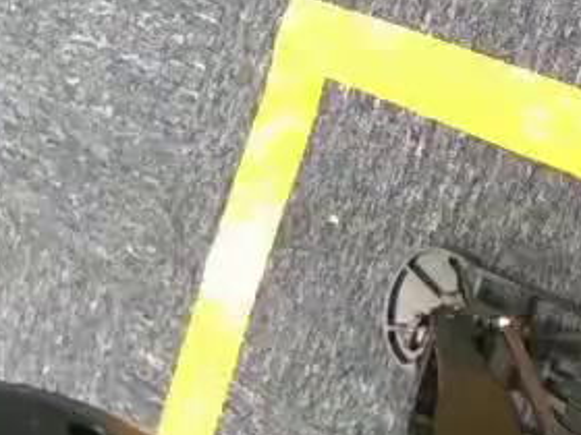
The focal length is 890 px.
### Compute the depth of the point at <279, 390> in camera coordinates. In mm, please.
798 mm

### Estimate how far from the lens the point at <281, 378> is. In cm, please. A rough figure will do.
80 cm

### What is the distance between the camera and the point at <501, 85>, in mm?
645 mm

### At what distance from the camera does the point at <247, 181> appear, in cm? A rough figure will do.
80 cm

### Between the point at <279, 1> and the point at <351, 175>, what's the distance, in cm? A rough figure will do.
17 cm

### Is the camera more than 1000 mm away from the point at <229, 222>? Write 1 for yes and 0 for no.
0

